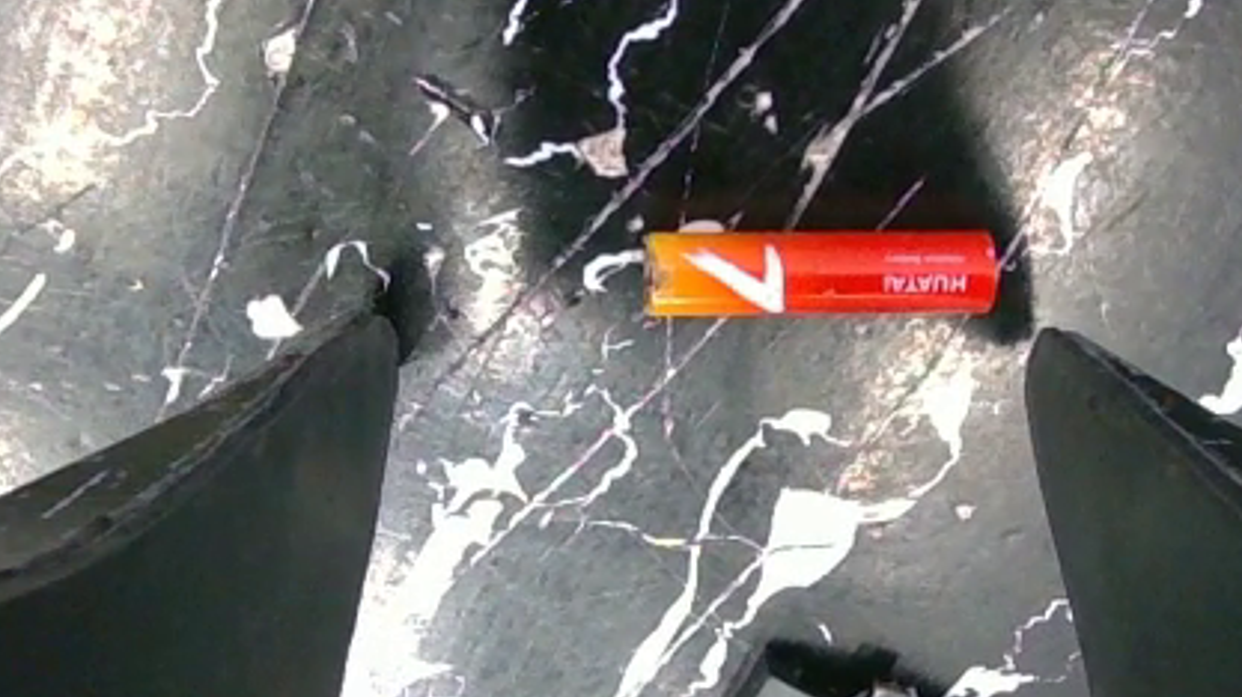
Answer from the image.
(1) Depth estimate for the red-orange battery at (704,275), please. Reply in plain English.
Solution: About 6 in.
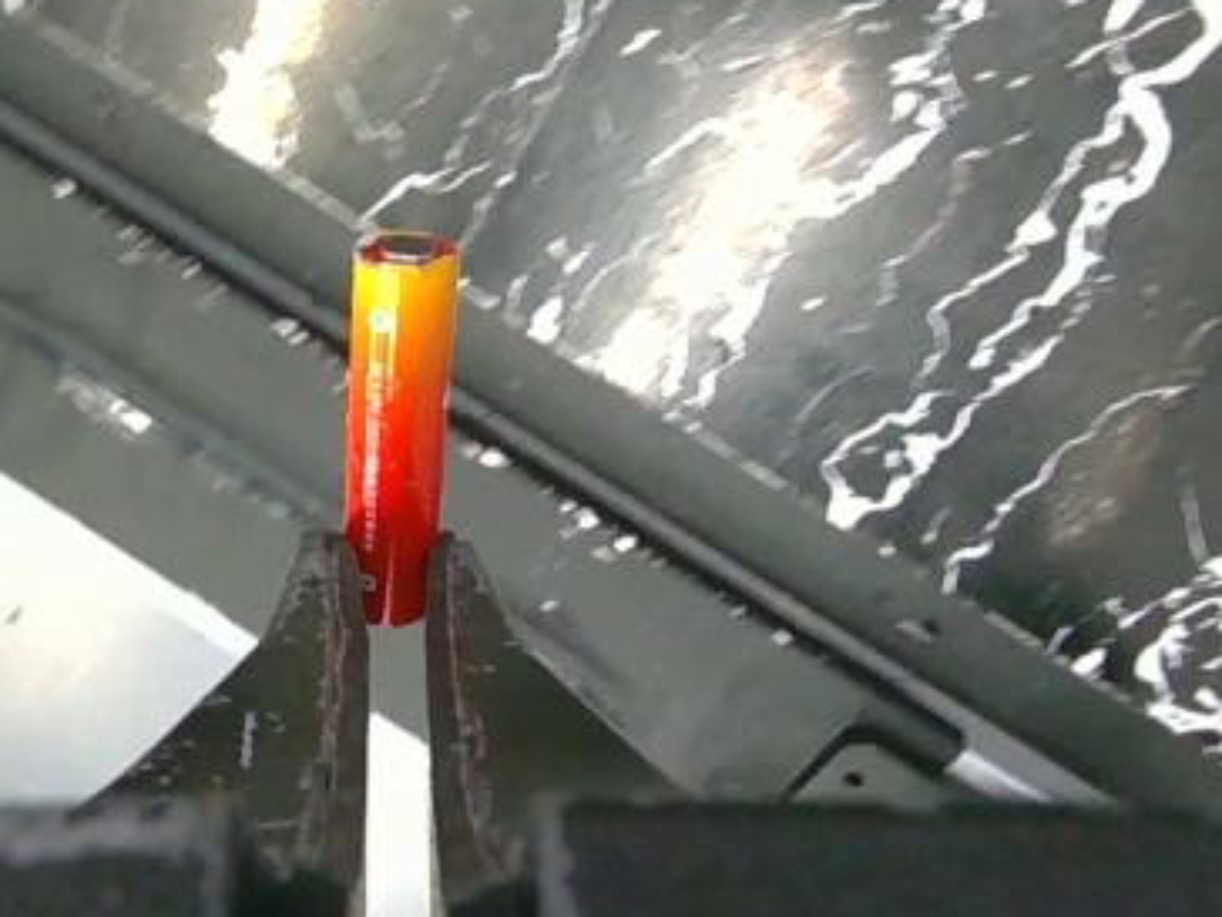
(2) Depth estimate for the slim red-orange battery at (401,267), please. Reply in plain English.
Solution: About 5 in.
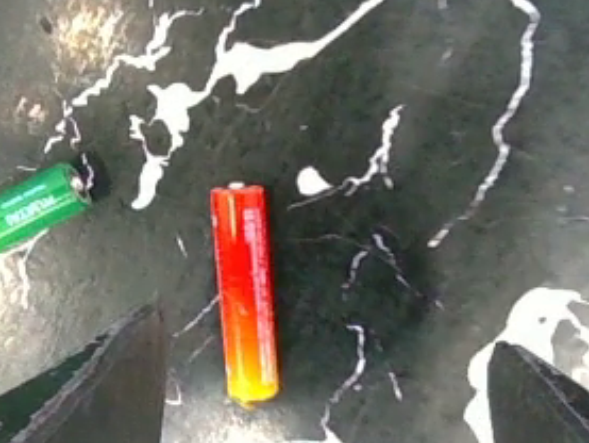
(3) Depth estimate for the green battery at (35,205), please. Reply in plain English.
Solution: About 6 in.
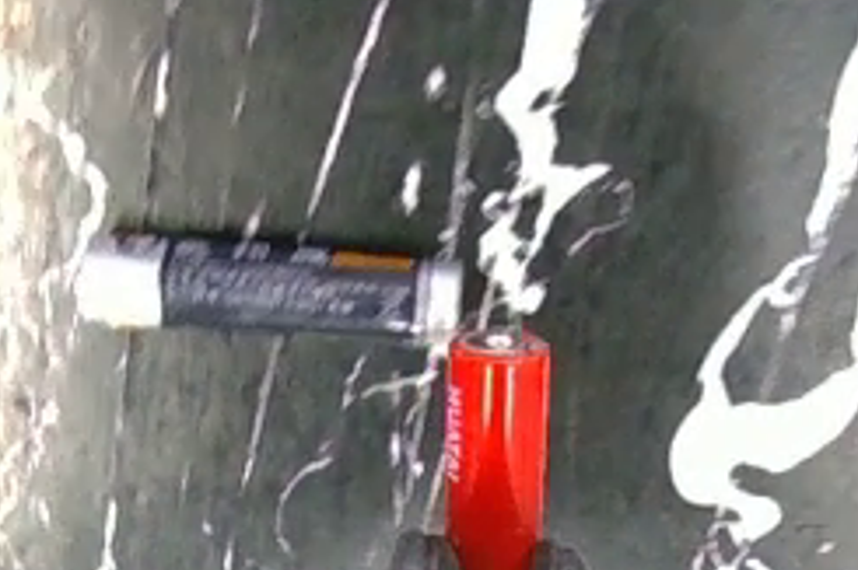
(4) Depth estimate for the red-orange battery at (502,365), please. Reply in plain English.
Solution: About 5 in.
